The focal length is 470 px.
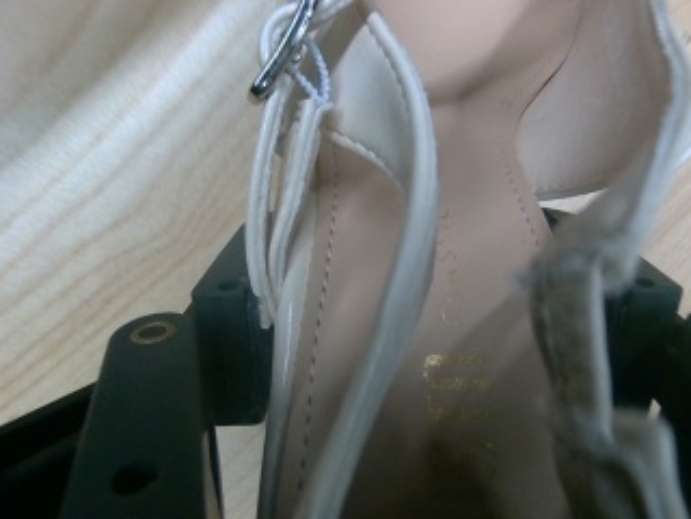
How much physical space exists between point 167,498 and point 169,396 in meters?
0.016

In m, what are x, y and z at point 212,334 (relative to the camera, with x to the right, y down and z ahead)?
(-0.022, 0.012, 0.080)

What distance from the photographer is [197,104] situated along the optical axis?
0.128 meters

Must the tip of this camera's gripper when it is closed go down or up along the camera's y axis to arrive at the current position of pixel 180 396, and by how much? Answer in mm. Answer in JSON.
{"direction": "down", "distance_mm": 22}

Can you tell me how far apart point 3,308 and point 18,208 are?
2.7 cm

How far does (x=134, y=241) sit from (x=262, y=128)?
0.155 feet

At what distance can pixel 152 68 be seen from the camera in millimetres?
126

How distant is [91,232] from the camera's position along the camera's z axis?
12.9cm

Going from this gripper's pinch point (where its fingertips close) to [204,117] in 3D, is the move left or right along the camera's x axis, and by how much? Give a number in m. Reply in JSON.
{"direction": "left", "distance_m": 0.051}

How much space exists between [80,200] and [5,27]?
0.045 m

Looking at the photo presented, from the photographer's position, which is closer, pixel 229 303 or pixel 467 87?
pixel 229 303

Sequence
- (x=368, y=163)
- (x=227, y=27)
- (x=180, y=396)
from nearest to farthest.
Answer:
(x=180, y=396), (x=368, y=163), (x=227, y=27)

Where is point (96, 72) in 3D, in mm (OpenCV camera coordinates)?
(-64, -48, 125)

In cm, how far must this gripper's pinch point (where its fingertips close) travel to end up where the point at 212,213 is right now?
5.6

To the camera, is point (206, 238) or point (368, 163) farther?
point (206, 238)

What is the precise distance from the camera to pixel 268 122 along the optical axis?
0.110 metres

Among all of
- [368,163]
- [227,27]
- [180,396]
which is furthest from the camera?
[227,27]

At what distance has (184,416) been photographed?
59 millimetres

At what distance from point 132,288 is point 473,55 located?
0.107 m

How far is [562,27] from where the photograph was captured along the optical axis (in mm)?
111

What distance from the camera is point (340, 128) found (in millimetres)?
106

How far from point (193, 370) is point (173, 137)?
0.081m

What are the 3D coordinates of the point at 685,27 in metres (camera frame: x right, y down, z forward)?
(0.102, -0.070, 0.132)

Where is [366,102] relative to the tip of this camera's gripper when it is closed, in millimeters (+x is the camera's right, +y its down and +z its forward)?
(-9, -30, -4)

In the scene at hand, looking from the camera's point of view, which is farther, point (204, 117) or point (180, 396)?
point (204, 117)

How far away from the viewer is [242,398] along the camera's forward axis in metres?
0.082

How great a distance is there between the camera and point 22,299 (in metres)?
0.130
